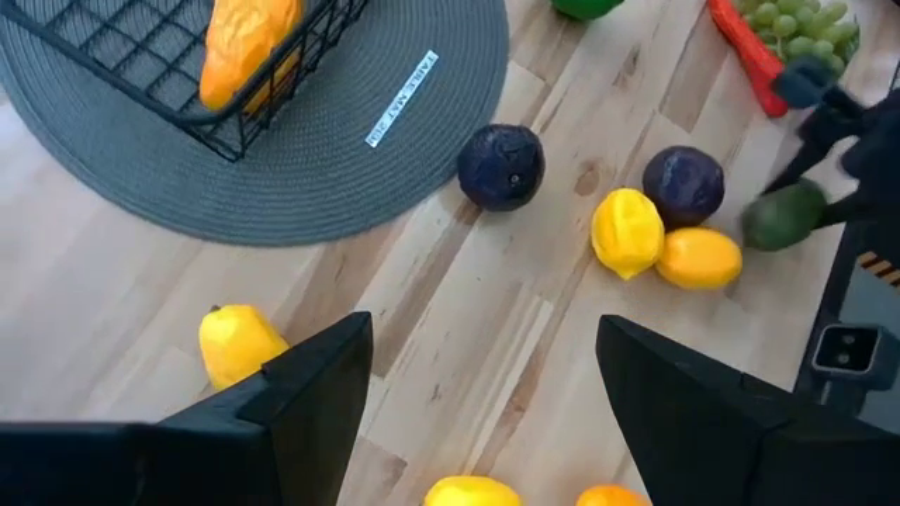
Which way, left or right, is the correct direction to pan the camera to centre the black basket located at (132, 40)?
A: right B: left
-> B
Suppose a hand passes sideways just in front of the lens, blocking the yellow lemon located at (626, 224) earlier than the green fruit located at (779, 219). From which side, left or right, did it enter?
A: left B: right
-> A
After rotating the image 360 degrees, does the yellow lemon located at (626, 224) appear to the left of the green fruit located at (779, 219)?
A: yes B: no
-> A
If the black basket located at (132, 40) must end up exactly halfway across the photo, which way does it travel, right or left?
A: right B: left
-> A
